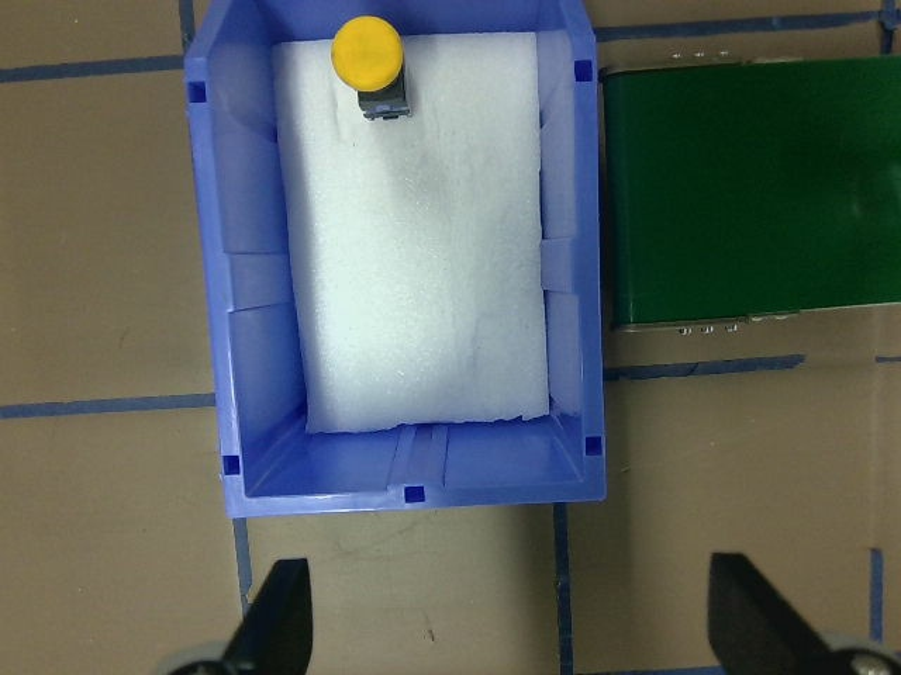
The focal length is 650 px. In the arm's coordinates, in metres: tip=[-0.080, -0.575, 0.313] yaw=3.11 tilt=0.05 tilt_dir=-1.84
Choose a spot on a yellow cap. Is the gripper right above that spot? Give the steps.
Yellow cap: at (368, 49)
Where the gripper would land: (471, 397)
Error right in the picture ≈ -0.053 m
Error up in the picture ≈ 0.198 m
Picture right, in the arm's axes = (cos(yaw), sin(yaw)) = (cos(3.11), sin(3.11)) = (-1.000, 0.032)
Picture up, in the arm's axes = (-sin(yaw), cos(yaw)) = (-0.032, -1.000)
Move = error right * picture right + error up * picture up = -0.053 * (-1.000, 0.032) + 0.198 * (-0.032, -1.000) = (0.047, -0.200) m
Goal = tip + move = (-0.080, -0.575) + (0.047, -0.200) = (-0.033, -0.775) m
Distance to move = sqrt(0.047^2 + (-0.200)^2) = 0.205 m
Lined up (within 0.02 m)? 0.205 >= 0.02, so no
